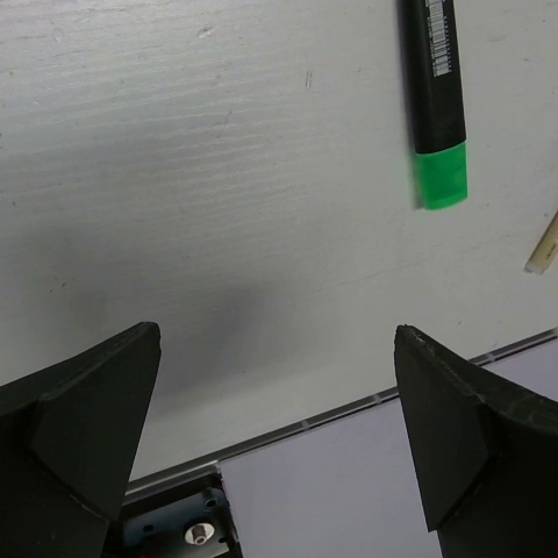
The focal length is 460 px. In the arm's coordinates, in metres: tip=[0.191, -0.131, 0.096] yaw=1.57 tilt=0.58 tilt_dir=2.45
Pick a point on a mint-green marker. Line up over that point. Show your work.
Mint-green marker: at (428, 20)
Going straight down, the gripper lands at: (212, 245)
Gap right in the image ~ 0.101 m
Gap up in the image ~ 0.098 m
Image right, in the arm's axes = (cos(yaw), sin(yaw)) = (cos(1.57), sin(1.57)) = (0.001, 1.000)
Image up, in the arm's axes = (-sin(yaw), cos(yaw)) = (-1.000, 0.001)
Move = gap right * image right + gap up * image up = 0.101 * (0.001, 1.000) + 0.098 * (-1.000, 0.001) = (-0.098, 0.101) m
Goal = tip + move = (0.191, -0.131) + (-0.098, 0.101) = (0.093, -0.030) m
Distance to move = sqrt((-0.098)**2 + 0.101**2) = 0.141 m
Lined up already (within 0.02 m)? 0.141 >= 0.02, so no
